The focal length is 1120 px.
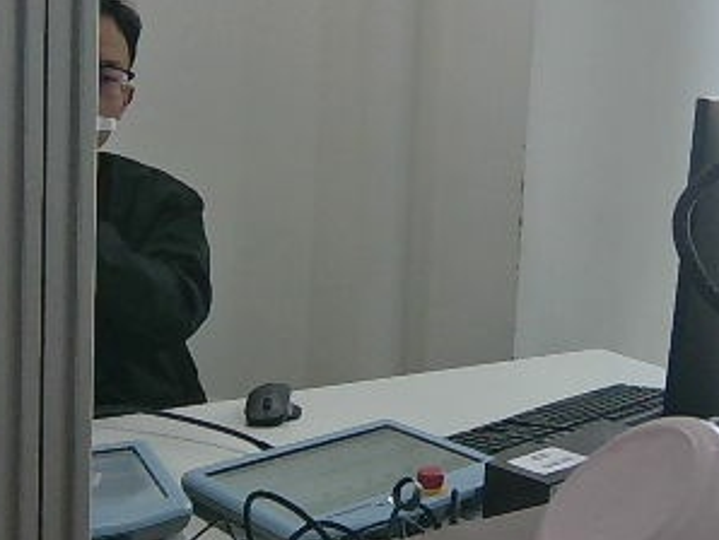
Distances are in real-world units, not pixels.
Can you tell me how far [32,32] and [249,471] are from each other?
26.42 inches

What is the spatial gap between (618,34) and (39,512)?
2211mm

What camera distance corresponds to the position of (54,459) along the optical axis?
2.226 ft

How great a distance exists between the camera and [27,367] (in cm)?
66.1

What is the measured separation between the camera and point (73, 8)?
640mm

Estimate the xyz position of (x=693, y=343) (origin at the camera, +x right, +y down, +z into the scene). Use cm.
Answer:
(31.7, 7.0, 106.1)

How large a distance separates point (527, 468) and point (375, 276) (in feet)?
5.476

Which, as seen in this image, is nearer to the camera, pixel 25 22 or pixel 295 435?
pixel 25 22

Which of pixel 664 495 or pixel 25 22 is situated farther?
pixel 25 22

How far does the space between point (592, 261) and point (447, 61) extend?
23.25 inches

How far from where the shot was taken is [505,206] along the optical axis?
2544mm

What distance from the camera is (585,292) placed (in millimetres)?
2674

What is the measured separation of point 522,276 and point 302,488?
4.787ft

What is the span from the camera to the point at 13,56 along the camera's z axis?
63.0 centimetres

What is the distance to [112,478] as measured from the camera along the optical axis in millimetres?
1177

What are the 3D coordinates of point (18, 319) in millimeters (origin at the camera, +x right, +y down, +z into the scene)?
(-196, 28, 653)

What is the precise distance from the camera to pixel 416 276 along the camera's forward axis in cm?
276.4

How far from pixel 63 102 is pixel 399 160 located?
2113 mm

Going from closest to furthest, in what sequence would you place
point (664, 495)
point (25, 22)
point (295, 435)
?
point (664, 495) → point (25, 22) → point (295, 435)

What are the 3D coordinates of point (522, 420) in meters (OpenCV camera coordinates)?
(0.207, 0.191, 1.429)

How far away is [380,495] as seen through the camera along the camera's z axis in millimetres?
1148

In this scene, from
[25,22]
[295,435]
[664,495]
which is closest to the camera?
[664,495]
